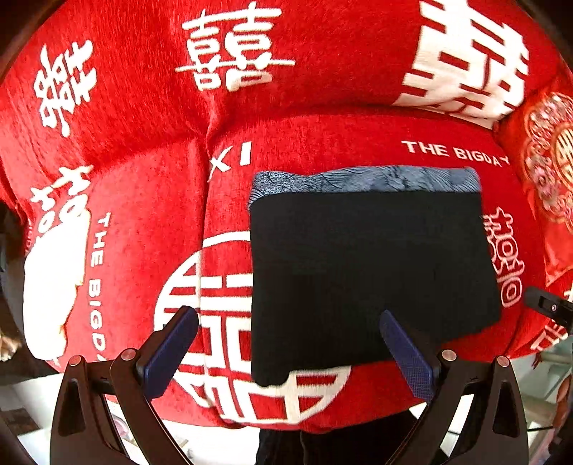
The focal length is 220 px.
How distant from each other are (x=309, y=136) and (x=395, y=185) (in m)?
0.17

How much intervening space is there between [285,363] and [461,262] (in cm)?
22.2

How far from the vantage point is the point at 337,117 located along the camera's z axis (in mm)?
328

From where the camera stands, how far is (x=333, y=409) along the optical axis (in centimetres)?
21.6

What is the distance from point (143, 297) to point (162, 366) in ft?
0.85

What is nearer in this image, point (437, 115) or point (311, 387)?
point (311, 387)

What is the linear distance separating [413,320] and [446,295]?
0.05 m

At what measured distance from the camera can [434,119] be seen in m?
0.32

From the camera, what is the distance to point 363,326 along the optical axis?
0.18 metres

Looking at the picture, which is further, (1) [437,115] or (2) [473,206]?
(1) [437,115]

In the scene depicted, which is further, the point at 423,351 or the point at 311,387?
the point at 311,387

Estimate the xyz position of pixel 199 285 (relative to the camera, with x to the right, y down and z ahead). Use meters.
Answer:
(-0.122, 0.061, 0.280)

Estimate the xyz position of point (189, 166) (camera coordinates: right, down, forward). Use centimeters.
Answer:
(-17.5, -13.2, 34.4)

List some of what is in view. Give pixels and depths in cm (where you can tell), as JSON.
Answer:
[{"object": "red sofa seat", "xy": [322, 143], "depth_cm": 31.4}, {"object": "red embroidered cushion", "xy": [548, 161]}, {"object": "dark pants", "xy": [369, 272]}, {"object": "blue-grey patterned waistband", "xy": [365, 181], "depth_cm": 21.8}]

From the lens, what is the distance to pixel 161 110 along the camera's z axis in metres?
0.29

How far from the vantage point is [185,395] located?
239mm

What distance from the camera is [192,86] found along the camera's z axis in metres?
0.28

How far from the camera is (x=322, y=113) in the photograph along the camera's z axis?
0.33 metres
